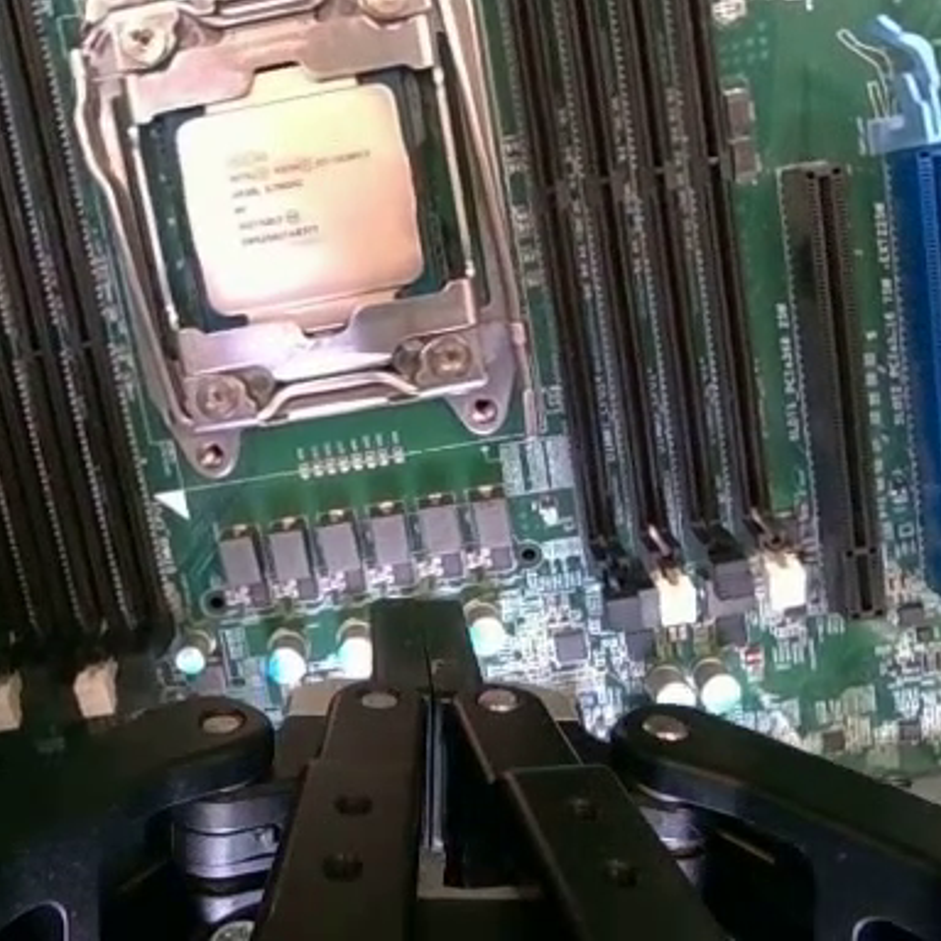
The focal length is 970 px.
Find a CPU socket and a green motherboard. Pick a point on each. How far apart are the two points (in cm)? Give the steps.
CPU socket: pixel (285, 131), depth ≈ 18.0 cm
Green motherboard: pixel (743, 432), depth ≈ 18.9 cm
Difference across the image ≈ 10.6 cm
Depth difference = 18.9 - 18.0 = 0.9 cm
Straight-line distance = √(difference across the image² + depth difference²) = √(10.6² + 0.9²) = 10.6 cm
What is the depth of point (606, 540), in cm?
19.2
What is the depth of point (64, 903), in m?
0.086
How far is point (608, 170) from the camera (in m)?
0.182
